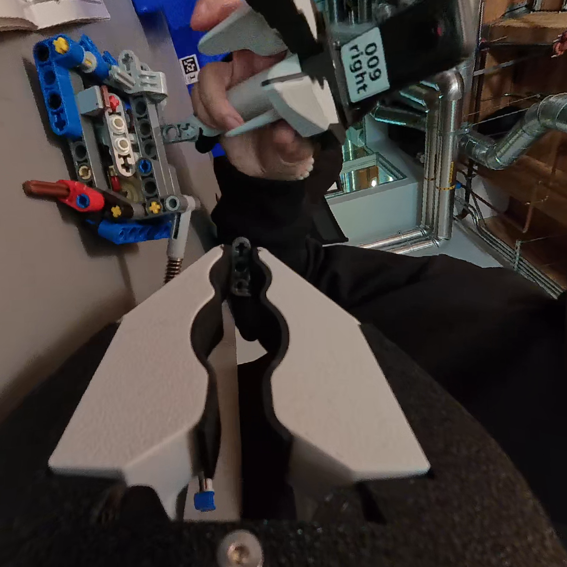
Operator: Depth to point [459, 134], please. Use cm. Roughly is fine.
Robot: 358 cm
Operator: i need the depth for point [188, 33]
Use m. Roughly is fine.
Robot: 0.63 m
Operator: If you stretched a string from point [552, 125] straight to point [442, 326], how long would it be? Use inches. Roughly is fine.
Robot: 118 in
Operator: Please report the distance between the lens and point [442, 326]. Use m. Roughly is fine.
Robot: 0.38 m
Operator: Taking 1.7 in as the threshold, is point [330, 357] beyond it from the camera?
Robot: yep
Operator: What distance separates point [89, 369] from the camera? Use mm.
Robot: 79 mm
